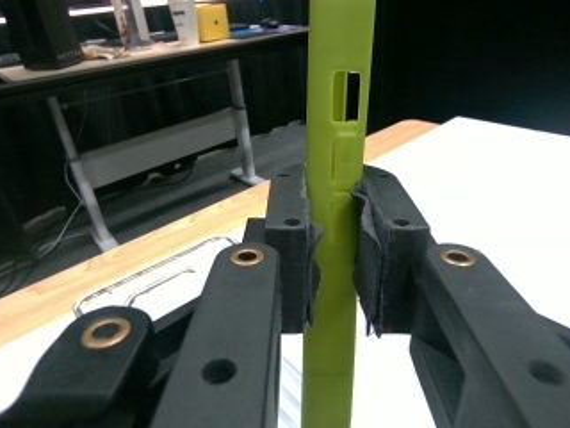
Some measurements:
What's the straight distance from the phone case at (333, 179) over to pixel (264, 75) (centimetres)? About 240.8 cm.
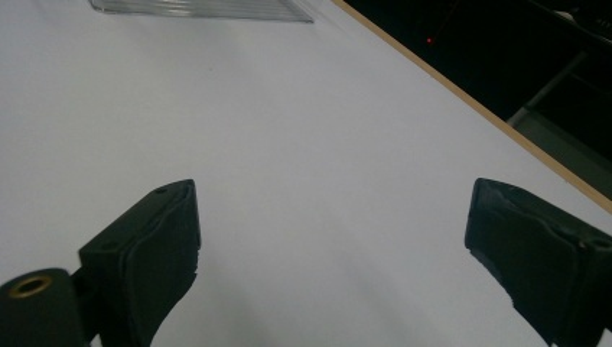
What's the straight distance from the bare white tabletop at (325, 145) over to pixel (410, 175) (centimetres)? About 7.4 cm.
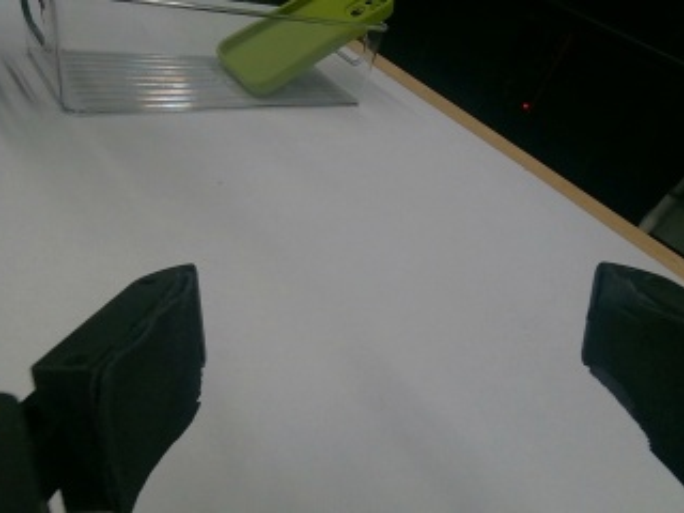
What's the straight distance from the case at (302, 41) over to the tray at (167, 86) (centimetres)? About 11.2 cm.
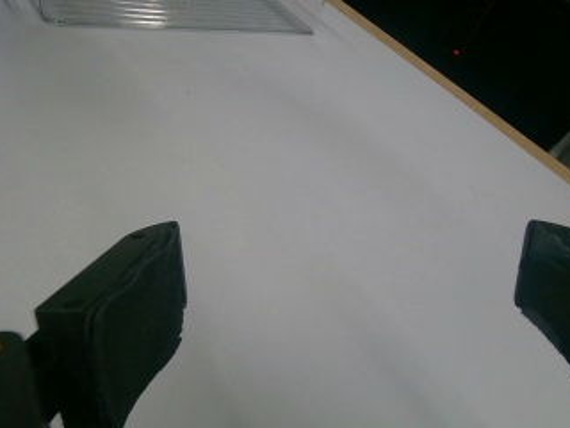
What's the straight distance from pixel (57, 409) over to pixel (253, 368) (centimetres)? About 9.8 cm.
